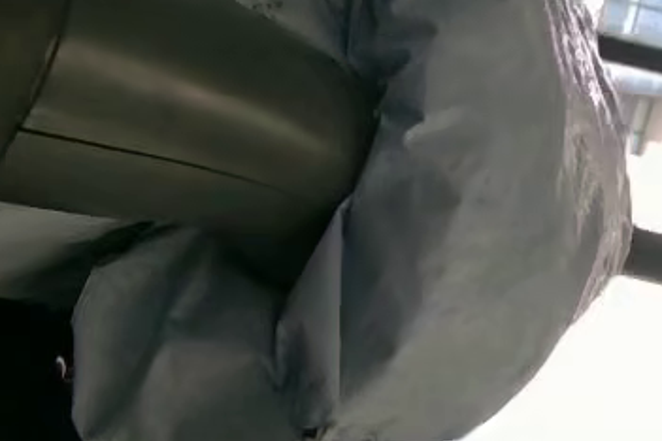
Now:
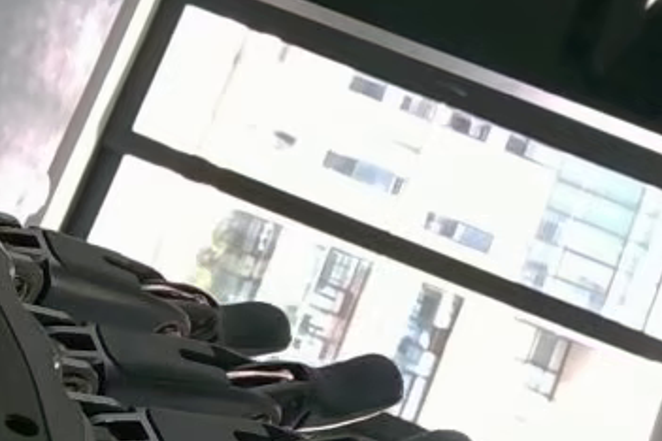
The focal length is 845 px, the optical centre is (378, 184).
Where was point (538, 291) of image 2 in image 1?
[634, 40]
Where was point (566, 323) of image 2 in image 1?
out of view
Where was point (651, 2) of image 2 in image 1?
out of view
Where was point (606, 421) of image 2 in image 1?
out of view
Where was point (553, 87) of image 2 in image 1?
out of view
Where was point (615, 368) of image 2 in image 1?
out of view
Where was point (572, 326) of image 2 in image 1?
out of view
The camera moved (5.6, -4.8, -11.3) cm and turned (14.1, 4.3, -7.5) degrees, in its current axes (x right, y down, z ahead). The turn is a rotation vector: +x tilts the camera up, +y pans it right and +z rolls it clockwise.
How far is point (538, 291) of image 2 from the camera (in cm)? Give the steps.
Match in image 1: (634, 40)
Lens distortion: small
Corrected for the turn = (634, 40) rotated by (-14.1, -4.3, 7.5) degrees = (567, 279)
Disparity in x = 567 − 538 = 29 px
Pixels from centre = 567 − 378 = 189 px
Depth = (focal length × move right − pixels from centre × move ahead) ÷ disparity = (845 × 5.6 − 189 × (-11.3)) ÷ 29 = (4732 − (-2135.7)) ÷ 29 = 6867.7 ÷ 29 = 236.8 cm
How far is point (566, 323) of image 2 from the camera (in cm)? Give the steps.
Match in image 1: out of view, so can't triangulate
Depth ≈ 232.3 cm
